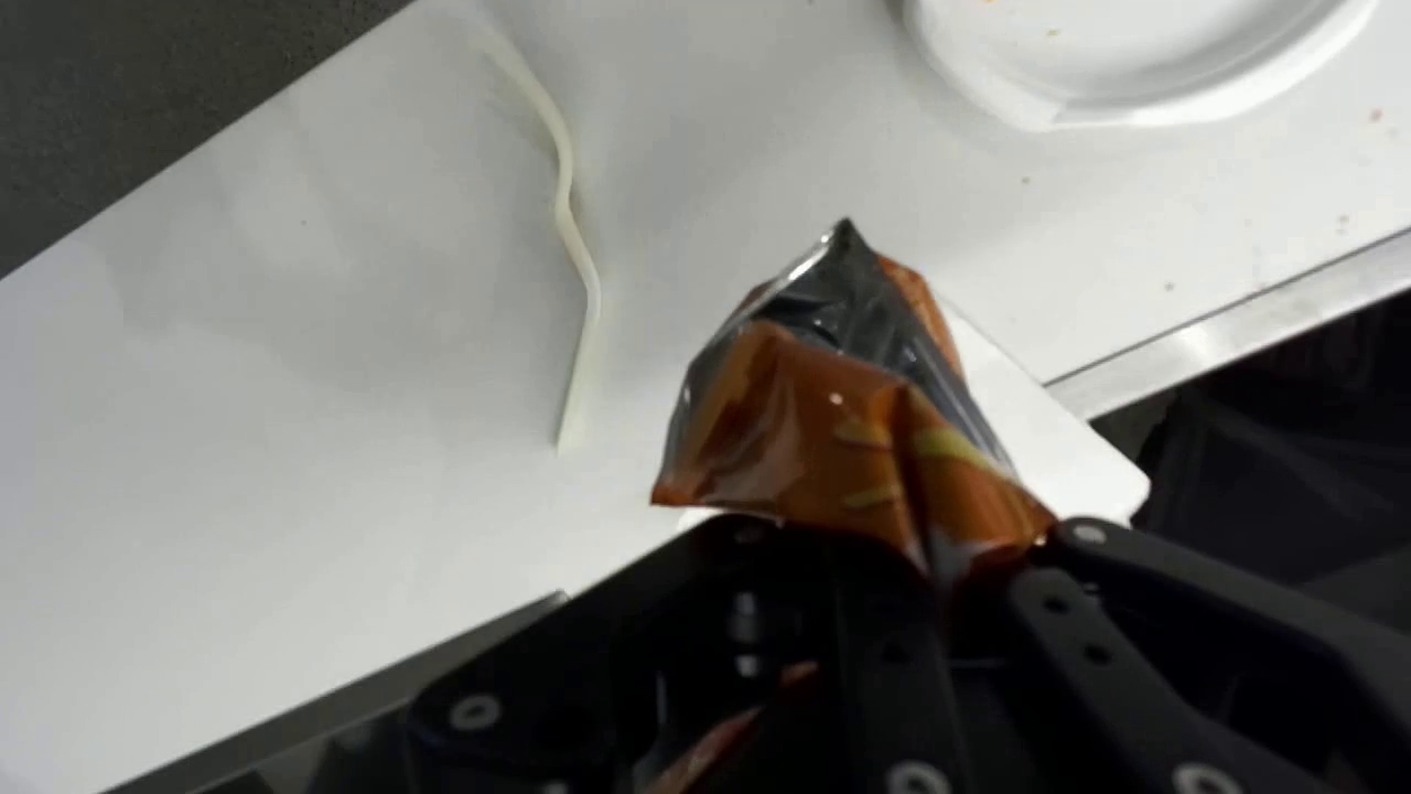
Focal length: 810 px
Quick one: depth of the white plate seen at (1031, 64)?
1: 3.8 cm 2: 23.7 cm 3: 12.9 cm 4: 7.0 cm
2
